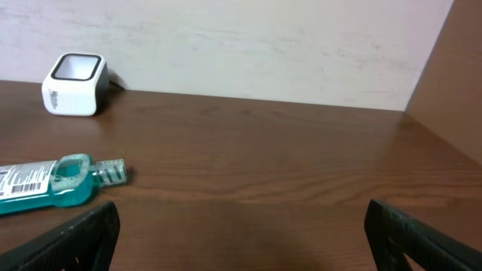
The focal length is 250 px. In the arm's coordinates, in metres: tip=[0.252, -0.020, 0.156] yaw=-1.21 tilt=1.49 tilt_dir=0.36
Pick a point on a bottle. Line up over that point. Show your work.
Bottle: at (61, 183)
Where the gripper would land: below the picture
Gap right in the picture ≈ -0.184 m
Gap up in the picture ≈ 0.136 m
Picture right, in the arm's axes = (cos(yaw), sin(yaw)) = (cos(-1.21), sin(-1.21)) = (0.353, -0.936)
Picture up, in the arm's axes = (-sin(yaw), cos(yaw)) = (0.936, 0.353)
Move = gap right × picture right + gap up × picture up = -0.184 × (0.353, -0.936) + 0.136 × (0.936, 0.353) = (0.062, 0.220) m
New position = tip + move = (0.252, -0.020) + (0.062, 0.220) = (0.314, 0.200) m
Distance to move = √(0.062² + 0.220²) = 0.229 m
Lined up before the move (within 0.02 m)? 0.229 ≥ 0.02, so no
